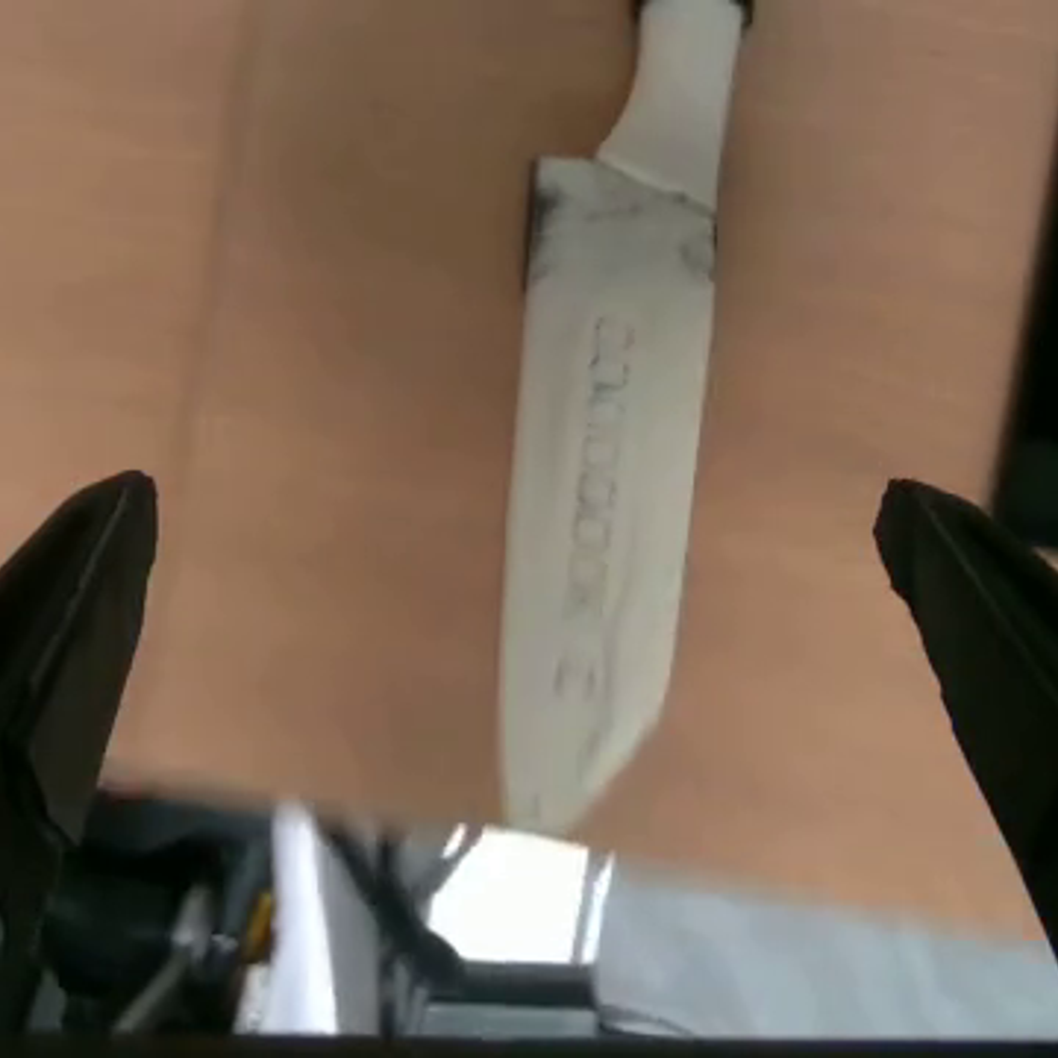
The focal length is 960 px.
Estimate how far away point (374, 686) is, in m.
0.252
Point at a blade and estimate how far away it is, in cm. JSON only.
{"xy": [603, 559], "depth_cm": 23.9}
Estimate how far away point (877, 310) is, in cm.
24.5
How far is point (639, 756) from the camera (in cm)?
25.1
